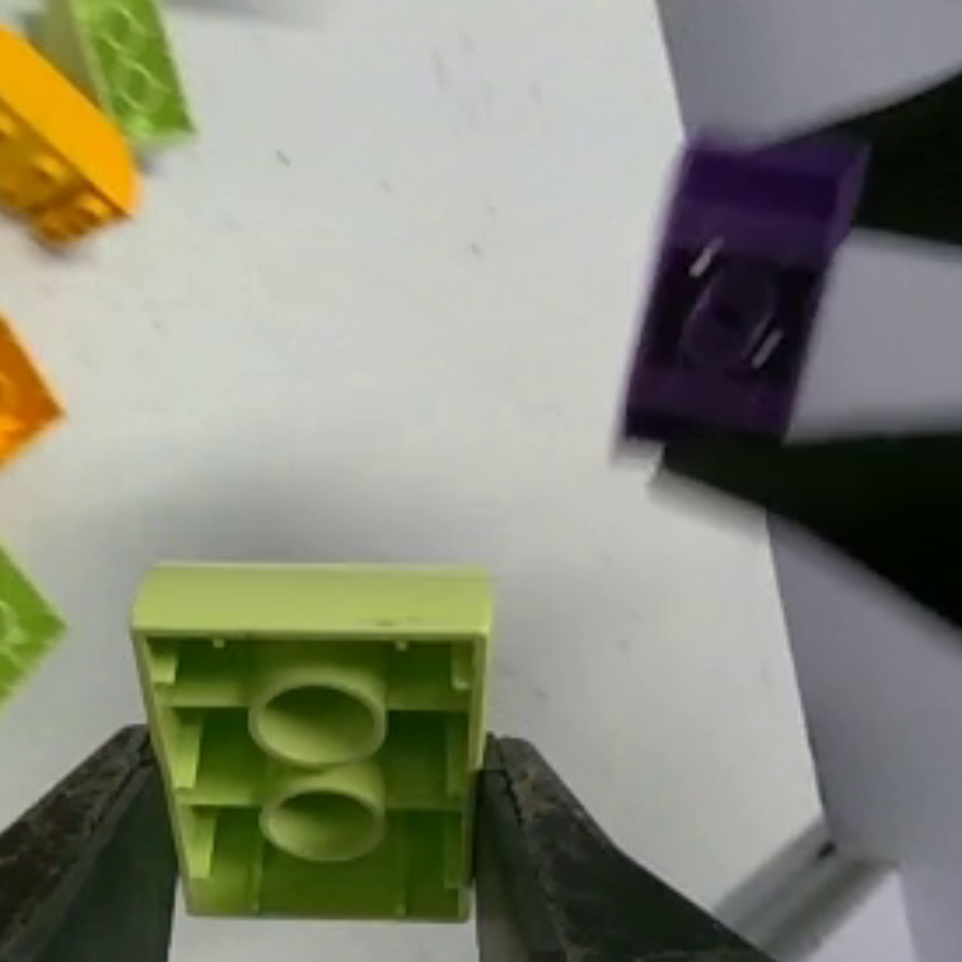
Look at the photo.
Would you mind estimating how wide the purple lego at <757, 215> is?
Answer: 2.9 centimeters
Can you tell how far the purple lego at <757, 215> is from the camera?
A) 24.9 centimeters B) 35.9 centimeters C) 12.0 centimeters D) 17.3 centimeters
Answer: A
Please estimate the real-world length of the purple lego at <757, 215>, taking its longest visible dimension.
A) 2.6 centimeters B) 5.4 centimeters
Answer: B
